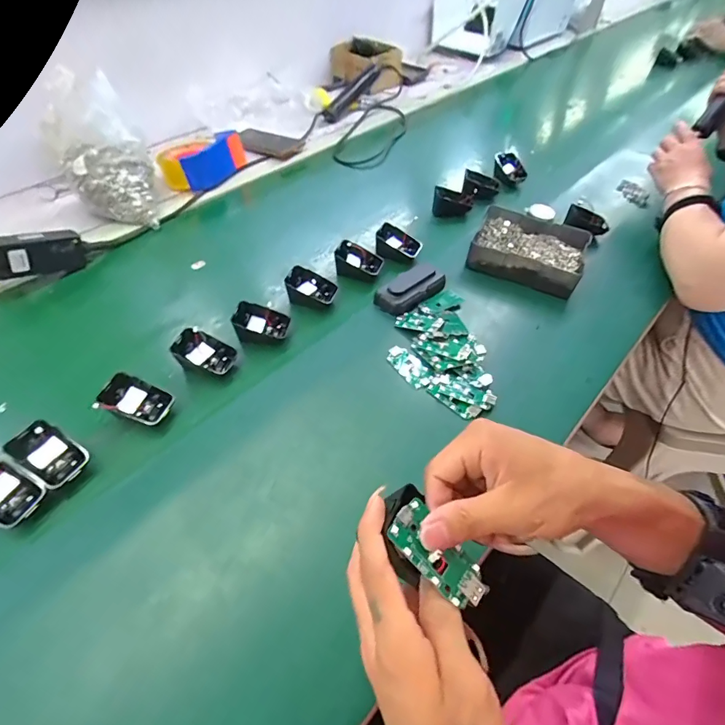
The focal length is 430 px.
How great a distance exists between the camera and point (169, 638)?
352 mm

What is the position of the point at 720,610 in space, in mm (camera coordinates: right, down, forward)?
(206, 143, 245)

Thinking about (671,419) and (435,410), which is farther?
(671,419)

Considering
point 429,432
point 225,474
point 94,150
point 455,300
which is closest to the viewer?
point 225,474

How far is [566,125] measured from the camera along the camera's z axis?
1.281 metres

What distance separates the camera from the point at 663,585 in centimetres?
29.3

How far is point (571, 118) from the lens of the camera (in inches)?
47.83

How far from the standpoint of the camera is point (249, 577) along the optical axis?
374 mm

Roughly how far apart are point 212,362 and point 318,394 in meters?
0.132

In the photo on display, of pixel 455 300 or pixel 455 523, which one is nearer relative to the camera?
pixel 455 523

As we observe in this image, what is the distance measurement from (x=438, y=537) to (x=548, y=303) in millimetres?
476

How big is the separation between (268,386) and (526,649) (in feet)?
1.339

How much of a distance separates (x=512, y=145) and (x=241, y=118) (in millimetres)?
1106

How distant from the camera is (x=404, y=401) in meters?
0.500

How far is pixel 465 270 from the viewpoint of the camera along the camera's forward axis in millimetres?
645

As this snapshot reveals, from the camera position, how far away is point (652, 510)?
0.869ft

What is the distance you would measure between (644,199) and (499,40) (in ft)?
2.817

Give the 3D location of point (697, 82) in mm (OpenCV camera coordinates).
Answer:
(989, -829, 1261)

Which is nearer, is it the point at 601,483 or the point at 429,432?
the point at 601,483

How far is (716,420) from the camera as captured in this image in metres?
0.724

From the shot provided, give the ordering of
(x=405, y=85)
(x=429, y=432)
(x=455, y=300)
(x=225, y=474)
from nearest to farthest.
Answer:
(x=225, y=474) → (x=429, y=432) → (x=455, y=300) → (x=405, y=85)

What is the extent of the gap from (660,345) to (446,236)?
0.401 meters

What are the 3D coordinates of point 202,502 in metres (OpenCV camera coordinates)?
(-0.153, 0.134, 0.407)
